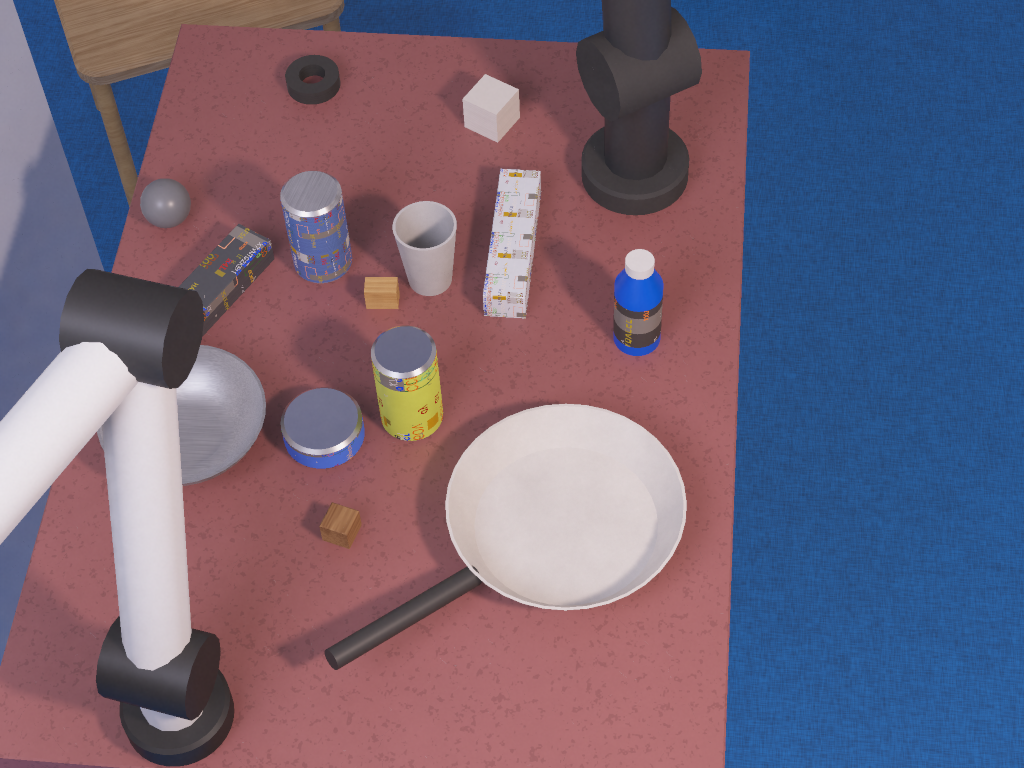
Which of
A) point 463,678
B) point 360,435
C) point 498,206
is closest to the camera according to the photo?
point 463,678

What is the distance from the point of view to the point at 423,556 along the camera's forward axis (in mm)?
1873

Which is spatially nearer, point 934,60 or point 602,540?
point 602,540

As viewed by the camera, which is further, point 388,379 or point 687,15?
point 687,15

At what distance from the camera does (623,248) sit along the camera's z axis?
2.09 metres

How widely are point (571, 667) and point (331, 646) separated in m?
0.23

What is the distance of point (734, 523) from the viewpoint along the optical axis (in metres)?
2.93

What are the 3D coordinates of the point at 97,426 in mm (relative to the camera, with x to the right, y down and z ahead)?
(-322, 33, 1445)

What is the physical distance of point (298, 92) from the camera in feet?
7.30

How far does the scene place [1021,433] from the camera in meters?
3.01

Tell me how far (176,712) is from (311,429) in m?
0.37

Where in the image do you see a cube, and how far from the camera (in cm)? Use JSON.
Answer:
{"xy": [491, 108], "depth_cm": 215.9}

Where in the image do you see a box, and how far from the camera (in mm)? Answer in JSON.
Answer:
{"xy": [512, 244], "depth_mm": 2053}

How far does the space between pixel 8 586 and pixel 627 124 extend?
1.05m

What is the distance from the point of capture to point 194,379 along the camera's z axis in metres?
1.99

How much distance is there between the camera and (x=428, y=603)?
1.78m

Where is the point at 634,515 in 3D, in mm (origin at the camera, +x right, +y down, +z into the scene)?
(124, 133, 1888)

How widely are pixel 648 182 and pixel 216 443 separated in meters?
0.57

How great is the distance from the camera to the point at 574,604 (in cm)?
183.2
